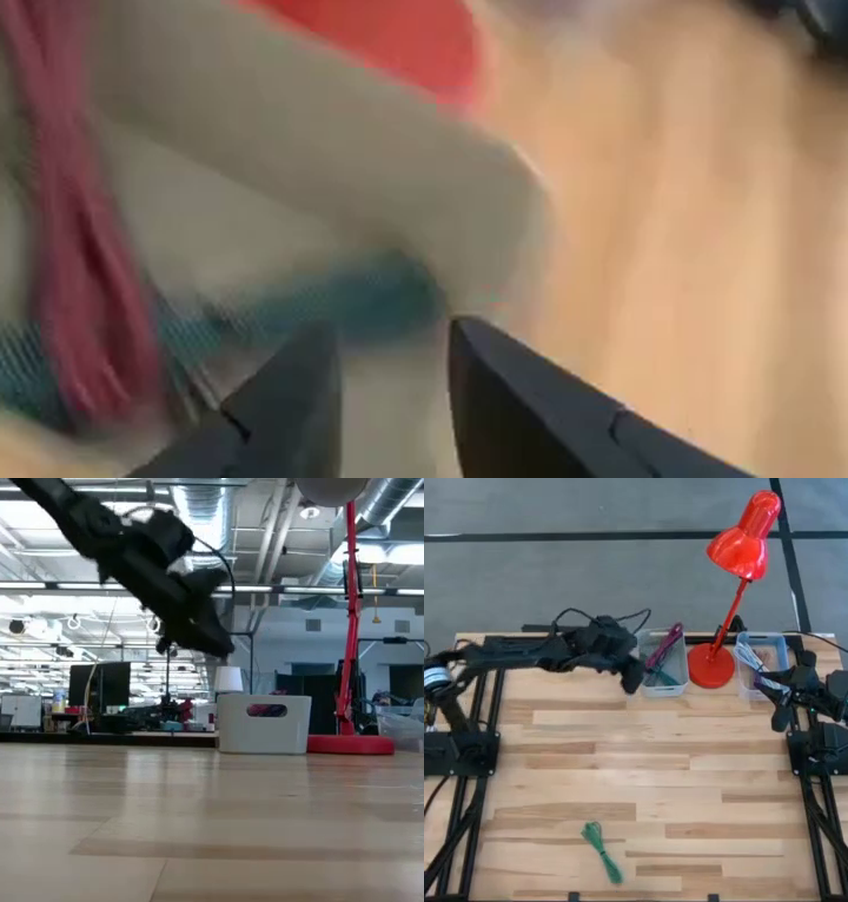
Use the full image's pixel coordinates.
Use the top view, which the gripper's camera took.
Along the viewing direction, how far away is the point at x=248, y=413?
2.8 inches

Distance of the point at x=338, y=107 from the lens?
9.2 inches

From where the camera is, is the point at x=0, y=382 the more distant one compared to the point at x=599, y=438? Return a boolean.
True

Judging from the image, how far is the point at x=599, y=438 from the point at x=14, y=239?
9.1 inches

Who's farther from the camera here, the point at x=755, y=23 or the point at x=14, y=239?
The point at x=755, y=23

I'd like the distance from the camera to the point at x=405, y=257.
10.9 inches

